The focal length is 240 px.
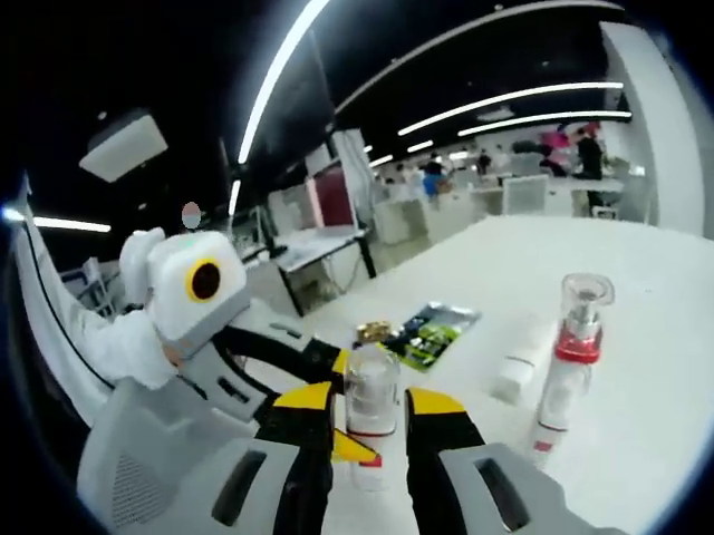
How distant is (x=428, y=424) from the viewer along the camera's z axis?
0.07 m

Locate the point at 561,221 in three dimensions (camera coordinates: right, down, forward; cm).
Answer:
(75.1, -22.9, 69.3)

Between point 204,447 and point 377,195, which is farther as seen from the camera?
point 377,195

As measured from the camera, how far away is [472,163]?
389.9 centimetres

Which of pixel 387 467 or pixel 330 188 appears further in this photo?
pixel 330 188

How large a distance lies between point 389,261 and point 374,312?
2681 mm

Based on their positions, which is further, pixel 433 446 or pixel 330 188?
pixel 330 188

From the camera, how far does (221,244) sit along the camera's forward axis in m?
0.12

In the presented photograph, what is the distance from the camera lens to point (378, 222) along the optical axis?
12.299ft

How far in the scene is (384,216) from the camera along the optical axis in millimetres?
3672

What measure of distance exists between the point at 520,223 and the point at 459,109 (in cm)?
406.3

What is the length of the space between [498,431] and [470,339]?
0.552ft

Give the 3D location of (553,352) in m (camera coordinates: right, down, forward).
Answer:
(0.127, 0.052, 0.123)

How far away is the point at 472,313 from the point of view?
39.0 cm

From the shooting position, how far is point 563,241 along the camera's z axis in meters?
0.54

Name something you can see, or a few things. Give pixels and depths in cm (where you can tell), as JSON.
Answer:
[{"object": "pump bottle", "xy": [570, 351]}, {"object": "white tube", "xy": [522, 362], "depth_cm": 22.1}, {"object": "clear bottle", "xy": [372, 401]}, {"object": "sachet", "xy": [430, 328], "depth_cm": 39.3}]

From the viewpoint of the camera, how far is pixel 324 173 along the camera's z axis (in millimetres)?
742

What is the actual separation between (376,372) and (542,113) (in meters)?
4.91
